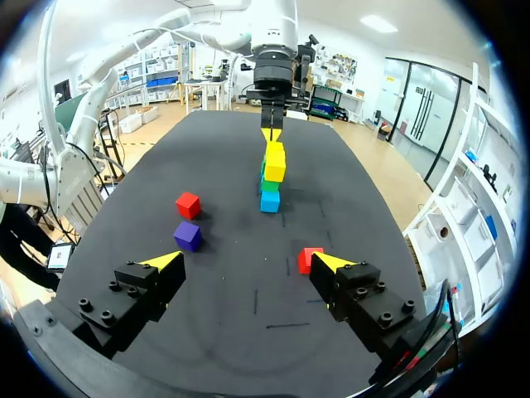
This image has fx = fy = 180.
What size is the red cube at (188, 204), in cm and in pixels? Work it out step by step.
Actual span ≈ 4.0 cm
Edges: (180, 197), (197, 213)
Span in the image = √((197 − 180)² + (213 − 197)²) = 23 px
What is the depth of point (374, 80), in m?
3.21
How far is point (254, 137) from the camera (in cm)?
55.5
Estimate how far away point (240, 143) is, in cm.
51.2
